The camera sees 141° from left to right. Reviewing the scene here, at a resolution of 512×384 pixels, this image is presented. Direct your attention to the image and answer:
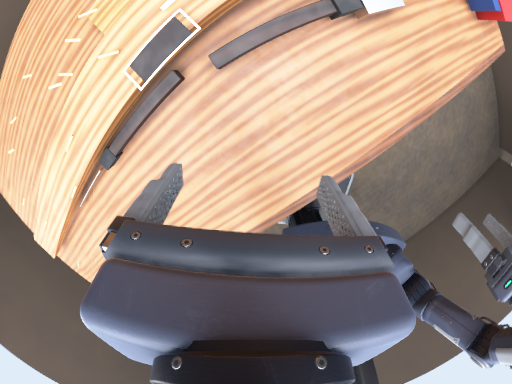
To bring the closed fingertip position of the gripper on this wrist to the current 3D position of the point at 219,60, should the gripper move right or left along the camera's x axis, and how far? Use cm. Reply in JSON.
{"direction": "left", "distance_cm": 5.6}

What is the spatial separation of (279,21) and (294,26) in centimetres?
2.6

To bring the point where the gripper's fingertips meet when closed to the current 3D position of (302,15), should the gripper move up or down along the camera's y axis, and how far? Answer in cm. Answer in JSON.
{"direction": "up", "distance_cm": 27.9}

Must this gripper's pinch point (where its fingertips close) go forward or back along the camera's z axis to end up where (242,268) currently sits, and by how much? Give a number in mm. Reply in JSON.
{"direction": "back", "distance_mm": 101}

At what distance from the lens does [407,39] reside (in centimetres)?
27.7

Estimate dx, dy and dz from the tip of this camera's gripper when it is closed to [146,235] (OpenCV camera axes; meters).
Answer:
(-0.037, 0.026, -0.094)

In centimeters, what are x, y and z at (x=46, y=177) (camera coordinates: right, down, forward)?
(-56.4, -3.9, 35.4)

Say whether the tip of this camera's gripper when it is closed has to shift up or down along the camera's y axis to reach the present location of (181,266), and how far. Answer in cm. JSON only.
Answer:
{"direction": "down", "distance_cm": 3.4}

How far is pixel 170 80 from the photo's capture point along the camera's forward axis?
31.2 centimetres

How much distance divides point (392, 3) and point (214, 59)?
13.86 inches

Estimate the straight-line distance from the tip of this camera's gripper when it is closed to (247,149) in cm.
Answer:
26.8

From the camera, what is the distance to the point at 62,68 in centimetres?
27.9

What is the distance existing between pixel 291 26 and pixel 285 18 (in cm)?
1.7

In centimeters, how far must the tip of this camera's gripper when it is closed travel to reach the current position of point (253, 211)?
34.4

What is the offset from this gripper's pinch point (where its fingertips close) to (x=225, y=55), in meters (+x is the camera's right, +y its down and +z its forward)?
(-0.046, -0.213, 0.122)

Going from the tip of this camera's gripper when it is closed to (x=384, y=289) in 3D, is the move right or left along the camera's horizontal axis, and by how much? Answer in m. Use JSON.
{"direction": "right", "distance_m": 0.047}

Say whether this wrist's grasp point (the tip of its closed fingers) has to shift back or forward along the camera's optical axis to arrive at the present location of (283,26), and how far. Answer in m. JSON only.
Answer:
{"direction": "forward", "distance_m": 0.096}

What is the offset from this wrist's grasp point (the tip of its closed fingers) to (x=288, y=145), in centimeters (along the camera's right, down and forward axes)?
(7.0, -8.6, 25.3)

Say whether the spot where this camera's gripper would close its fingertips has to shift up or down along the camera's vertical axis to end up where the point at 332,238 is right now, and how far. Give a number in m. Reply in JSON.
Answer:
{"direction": "down", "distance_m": 0.029}

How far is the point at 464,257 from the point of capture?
3.685 feet
